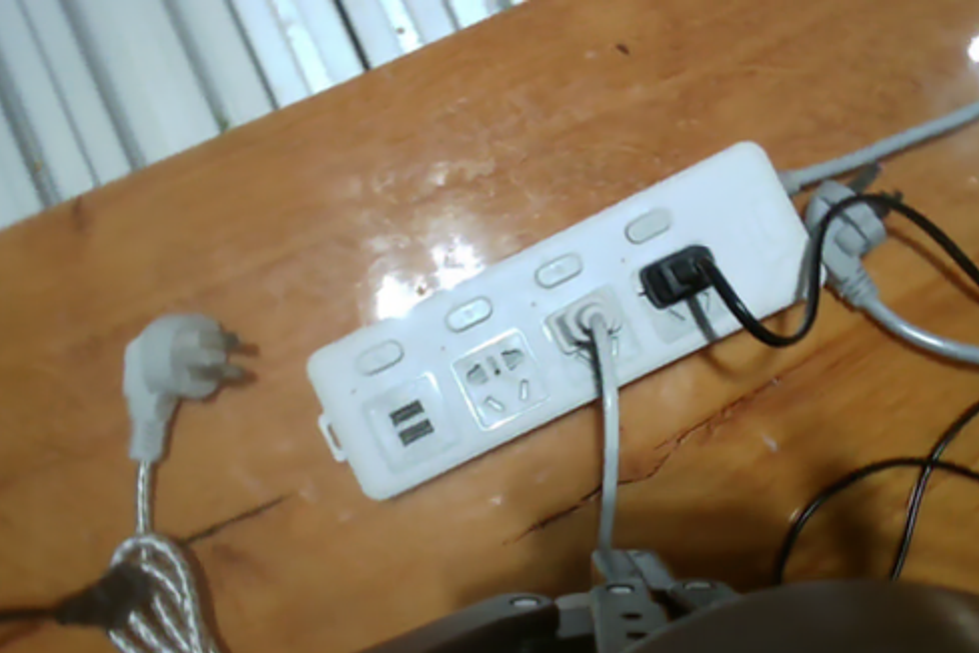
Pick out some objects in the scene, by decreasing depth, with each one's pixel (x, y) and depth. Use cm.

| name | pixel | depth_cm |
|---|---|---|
| white power plug | [175, 359] | 38.1 |
| white power plug | [851, 235] | 38.0 |
| white power strip | [481, 363] | 37.7 |
| white power plug | [569, 327] | 37.5 |
| black power plug | [677, 277] | 35.0 |

